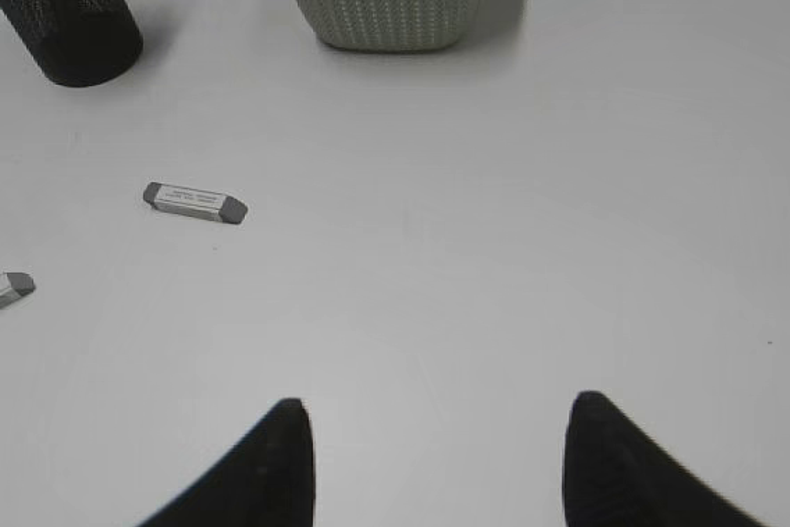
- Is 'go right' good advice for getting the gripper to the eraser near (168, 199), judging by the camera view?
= no
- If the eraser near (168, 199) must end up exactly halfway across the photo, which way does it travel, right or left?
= right
